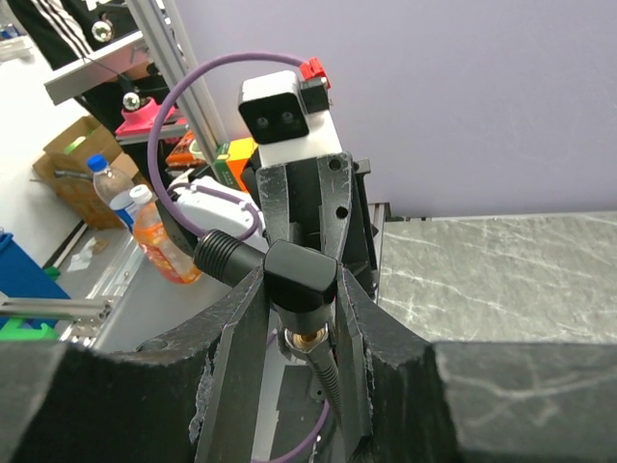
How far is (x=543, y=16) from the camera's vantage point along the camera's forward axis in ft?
1.599

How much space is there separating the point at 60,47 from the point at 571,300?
5.641ft

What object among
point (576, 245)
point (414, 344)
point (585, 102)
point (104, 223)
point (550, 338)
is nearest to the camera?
point (414, 344)

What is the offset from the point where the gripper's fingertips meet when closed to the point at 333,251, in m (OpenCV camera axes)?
(0.015, -0.006, 0.071)

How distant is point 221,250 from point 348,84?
0.518 meters

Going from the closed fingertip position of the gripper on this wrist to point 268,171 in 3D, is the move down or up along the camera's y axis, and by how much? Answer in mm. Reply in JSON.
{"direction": "up", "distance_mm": 58}

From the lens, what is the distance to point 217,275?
6.37 inches

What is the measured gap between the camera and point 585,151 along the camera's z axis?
60.2cm

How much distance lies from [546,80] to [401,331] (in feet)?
1.973

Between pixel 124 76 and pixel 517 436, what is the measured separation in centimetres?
139.1

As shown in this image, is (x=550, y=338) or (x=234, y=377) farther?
(x=550, y=338)

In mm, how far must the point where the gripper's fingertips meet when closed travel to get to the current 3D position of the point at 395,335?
71

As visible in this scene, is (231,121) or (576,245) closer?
(576,245)

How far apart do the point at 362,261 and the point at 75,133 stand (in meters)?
2.489

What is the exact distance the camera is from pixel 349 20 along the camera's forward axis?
1.780 feet

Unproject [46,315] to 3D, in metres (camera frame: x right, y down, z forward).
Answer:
(-0.533, 0.171, 0.742)

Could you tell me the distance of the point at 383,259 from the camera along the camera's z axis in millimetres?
669

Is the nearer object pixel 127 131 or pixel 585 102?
pixel 585 102

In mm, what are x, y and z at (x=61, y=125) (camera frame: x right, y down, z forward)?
(-1537, -626, 2264)

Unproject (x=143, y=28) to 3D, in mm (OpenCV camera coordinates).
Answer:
(-257, -299, 559)

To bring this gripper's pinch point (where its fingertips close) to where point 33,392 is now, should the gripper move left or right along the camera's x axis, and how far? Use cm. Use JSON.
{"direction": "left", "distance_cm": 1.8}

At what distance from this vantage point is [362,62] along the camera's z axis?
57.9 centimetres

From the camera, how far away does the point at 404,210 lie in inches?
30.06

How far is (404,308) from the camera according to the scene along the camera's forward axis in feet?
1.946

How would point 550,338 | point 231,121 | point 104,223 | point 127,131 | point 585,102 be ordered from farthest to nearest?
point 104,223
point 127,131
point 231,121
point 585,102
point 550,338

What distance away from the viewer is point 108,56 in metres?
0.717

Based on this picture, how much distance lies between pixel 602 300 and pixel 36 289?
216.6 cm
